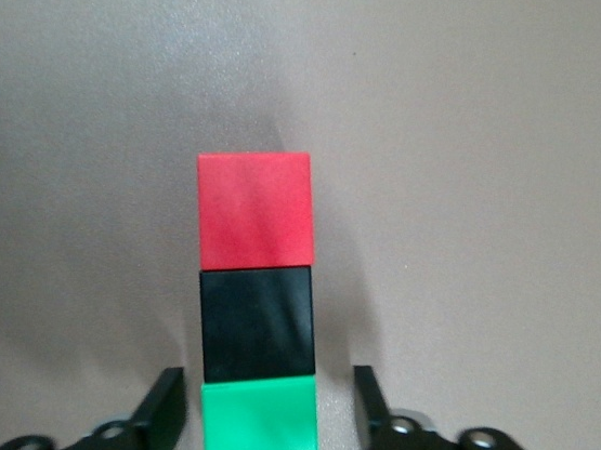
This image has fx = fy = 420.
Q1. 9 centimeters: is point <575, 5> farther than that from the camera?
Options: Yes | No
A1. Yes

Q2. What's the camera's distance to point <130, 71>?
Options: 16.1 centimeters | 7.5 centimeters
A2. 16.1 centimeters

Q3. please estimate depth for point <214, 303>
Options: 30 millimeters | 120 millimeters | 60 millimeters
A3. 120 millimeters

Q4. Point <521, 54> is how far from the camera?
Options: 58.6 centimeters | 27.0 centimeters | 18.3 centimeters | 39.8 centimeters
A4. 18.3 centimeters

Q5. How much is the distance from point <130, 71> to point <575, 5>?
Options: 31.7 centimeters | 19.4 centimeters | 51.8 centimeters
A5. 19.4 centimeters

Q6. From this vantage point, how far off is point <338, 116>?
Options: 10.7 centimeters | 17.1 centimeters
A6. 17.1 centimeters

